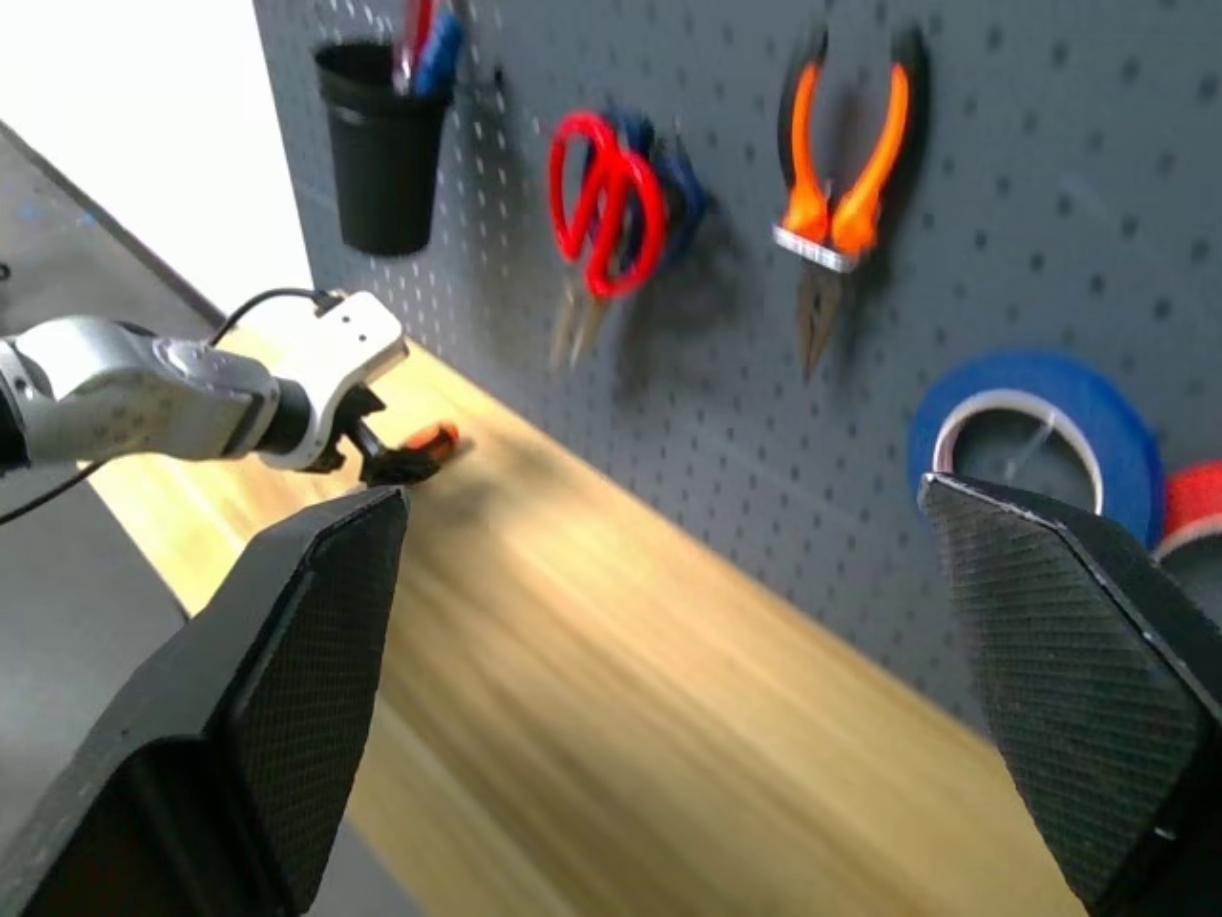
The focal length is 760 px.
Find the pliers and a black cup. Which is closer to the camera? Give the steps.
Pliers: at (833, 237), depth ≈ 34.0 cm
Black cup: at (384, 132), depth ≈ 43.5 cm
Compare the depths: 34.0 < 43.5
Closer to the camera: pliers
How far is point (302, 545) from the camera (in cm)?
7.7
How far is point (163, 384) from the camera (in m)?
0.362
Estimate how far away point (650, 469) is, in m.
0.561
